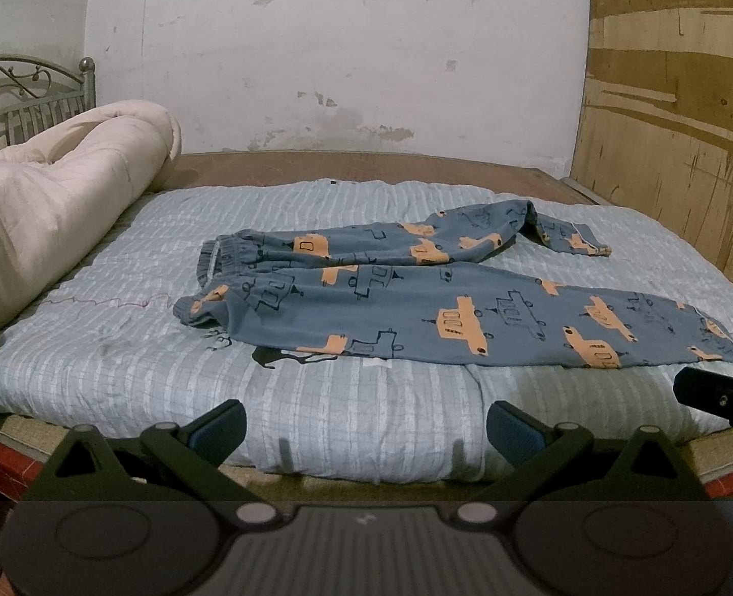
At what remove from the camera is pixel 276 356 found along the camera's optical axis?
28.0 centimetres

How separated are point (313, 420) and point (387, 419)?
47 millimetres

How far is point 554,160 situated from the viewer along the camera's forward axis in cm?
151.7

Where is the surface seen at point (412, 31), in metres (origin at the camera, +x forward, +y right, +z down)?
(1.270, 0.187, -1.111)

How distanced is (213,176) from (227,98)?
0.58m

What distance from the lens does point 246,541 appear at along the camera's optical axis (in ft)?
0.16

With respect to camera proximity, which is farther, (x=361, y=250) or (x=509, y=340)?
(x=361, y=250)

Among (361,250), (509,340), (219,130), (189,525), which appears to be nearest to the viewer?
(189,525)

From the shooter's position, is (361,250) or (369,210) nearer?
(361,250)

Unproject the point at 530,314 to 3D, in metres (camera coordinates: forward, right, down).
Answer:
(0.363, 0.169, 0.016)

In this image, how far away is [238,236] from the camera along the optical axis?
1.367ft

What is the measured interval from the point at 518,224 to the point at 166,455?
0.52m

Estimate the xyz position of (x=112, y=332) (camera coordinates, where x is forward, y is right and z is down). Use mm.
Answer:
(323, -263, 34)

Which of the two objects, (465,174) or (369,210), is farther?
(465,174)

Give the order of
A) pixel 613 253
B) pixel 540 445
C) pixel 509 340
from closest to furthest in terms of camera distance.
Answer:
1. pixel 540 445
2. pixel 509 340
3. pixel 613 253

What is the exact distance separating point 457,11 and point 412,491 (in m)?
1.70

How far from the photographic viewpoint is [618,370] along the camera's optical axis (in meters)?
0.27

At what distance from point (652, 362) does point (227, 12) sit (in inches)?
72.05

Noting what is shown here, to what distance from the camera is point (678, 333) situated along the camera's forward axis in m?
0.33

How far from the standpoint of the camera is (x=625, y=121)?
1.06 meters

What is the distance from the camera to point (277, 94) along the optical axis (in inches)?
56.12

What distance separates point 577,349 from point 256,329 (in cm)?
28.8

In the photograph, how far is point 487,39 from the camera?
4.150 ft
